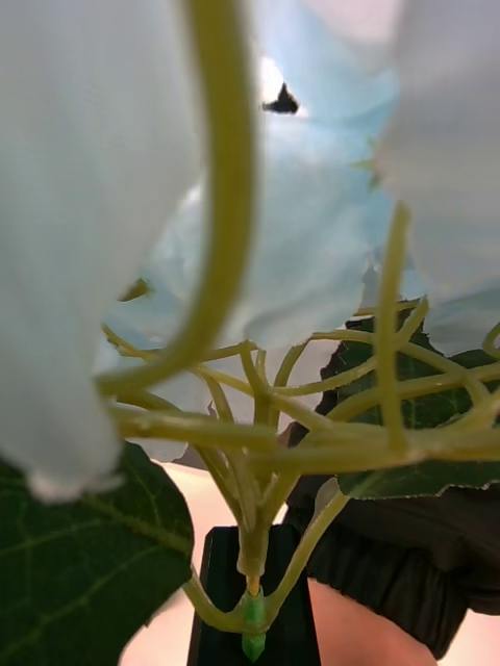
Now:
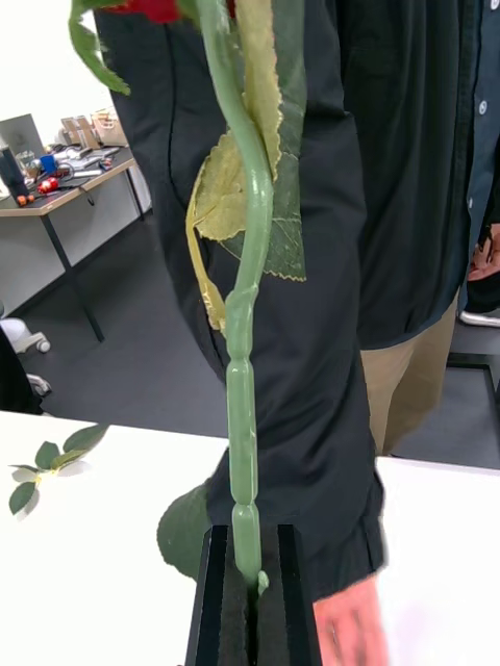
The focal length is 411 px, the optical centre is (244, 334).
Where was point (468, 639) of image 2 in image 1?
out of view
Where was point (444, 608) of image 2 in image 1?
out of view
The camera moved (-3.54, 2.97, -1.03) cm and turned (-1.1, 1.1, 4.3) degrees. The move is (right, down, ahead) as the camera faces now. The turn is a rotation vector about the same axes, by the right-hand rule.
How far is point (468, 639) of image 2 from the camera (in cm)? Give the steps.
Match in image 1: out of view, so can't triangulate
Depth ≈ 32.4 cm
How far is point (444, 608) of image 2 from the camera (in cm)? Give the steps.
Match in image 1: out of view, so can't triangulate
Depth ≈ 34.3 cm
